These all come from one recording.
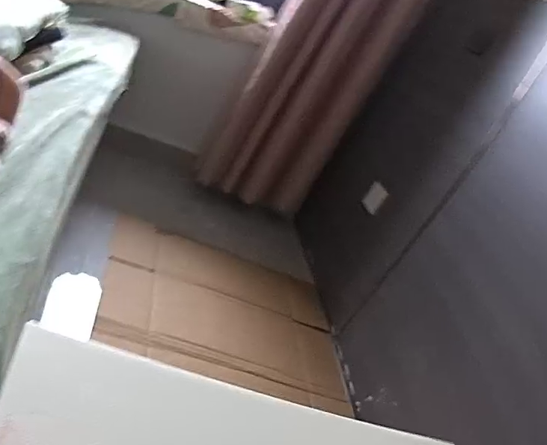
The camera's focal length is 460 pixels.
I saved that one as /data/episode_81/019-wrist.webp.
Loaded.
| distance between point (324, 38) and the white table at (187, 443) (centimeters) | 142.9 |
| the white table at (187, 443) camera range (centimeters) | 27.3 |
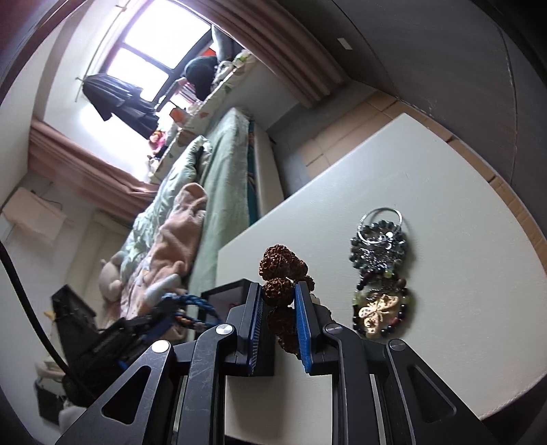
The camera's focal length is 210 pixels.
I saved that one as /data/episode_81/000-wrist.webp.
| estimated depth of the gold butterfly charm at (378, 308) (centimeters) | 17.1 |
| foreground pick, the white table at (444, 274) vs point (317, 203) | white table at (444, 274) |
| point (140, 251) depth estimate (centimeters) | 106.6 |
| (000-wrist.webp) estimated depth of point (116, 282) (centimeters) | 117.5 |
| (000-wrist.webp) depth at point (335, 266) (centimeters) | 23.1 |
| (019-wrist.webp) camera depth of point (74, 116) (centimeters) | 64.2 |
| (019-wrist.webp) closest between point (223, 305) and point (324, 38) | point (223, 305) |
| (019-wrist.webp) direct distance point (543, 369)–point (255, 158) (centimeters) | 117.7 |
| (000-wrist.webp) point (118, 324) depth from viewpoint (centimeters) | 13.6 |
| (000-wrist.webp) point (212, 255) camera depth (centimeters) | 46.8 |
